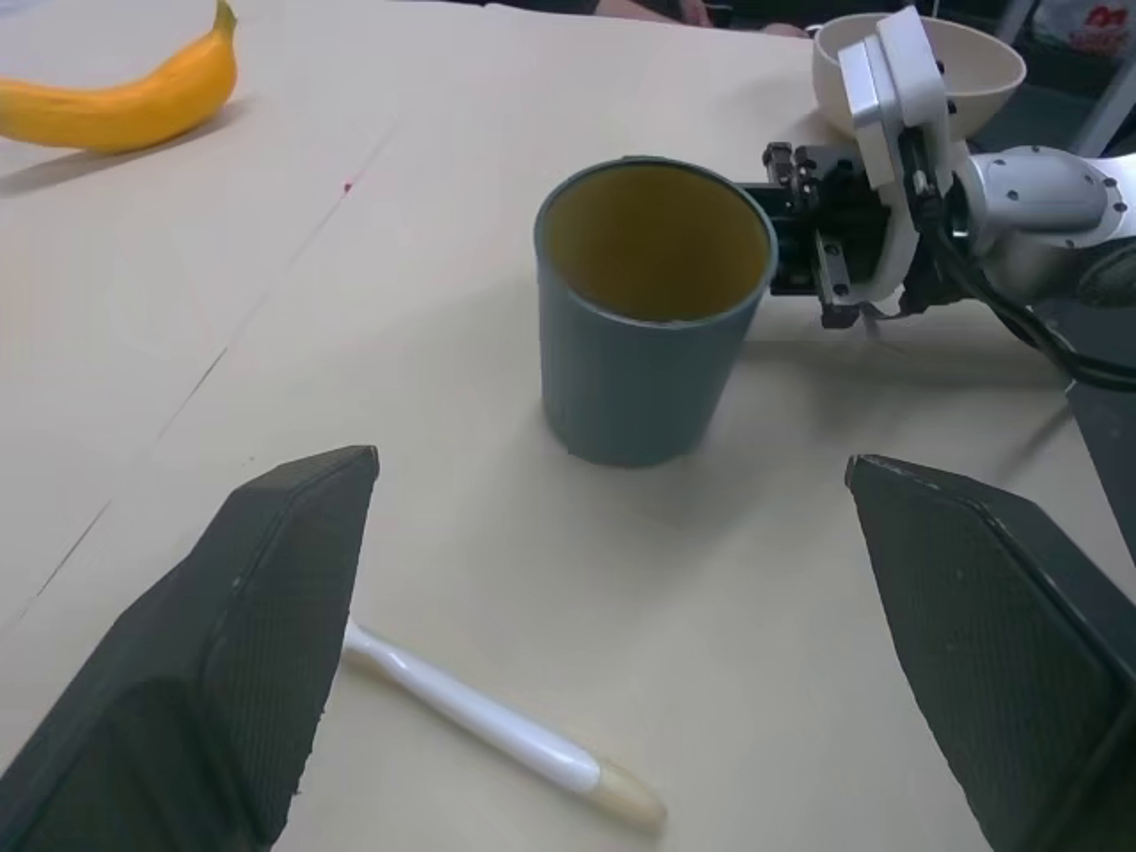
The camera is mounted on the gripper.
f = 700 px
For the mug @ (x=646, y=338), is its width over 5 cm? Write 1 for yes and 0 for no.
1
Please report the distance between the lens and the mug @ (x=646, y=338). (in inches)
9.3 in
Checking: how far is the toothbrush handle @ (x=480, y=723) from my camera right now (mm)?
223 mm
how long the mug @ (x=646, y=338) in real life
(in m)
0.121 m
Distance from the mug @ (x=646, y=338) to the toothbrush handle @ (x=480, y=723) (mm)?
137 mm
